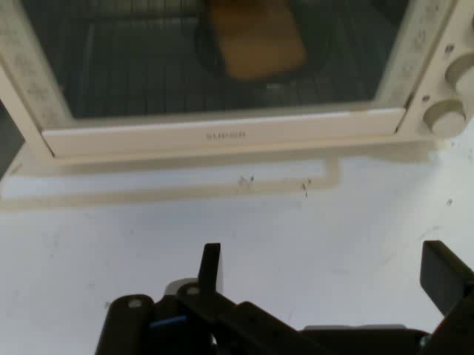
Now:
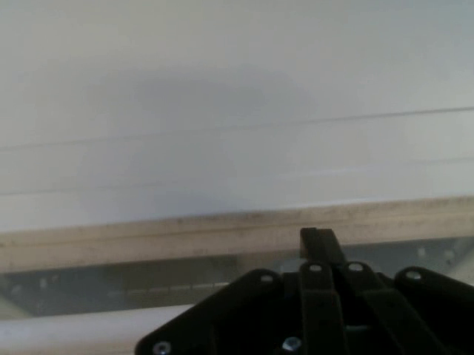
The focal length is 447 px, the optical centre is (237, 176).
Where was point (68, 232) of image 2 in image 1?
out of view
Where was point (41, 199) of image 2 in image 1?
out of view
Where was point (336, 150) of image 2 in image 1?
out of view
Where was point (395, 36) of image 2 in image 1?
out of view
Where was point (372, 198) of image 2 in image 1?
out of view
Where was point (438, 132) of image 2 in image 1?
out of view
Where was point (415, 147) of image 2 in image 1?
out of view
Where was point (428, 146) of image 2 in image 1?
out of view
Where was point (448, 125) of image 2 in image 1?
out of view
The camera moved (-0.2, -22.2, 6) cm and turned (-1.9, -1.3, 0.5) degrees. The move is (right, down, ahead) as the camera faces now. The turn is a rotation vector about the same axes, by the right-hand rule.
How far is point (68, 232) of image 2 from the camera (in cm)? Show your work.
Match in image 1: out of view, so can't triangulate
Estimated depth ≈ 23.3 cm
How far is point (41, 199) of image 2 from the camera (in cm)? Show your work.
Match in image 1: out of view, so can't triangulate
Estimated depth ≈ 23.8 cm
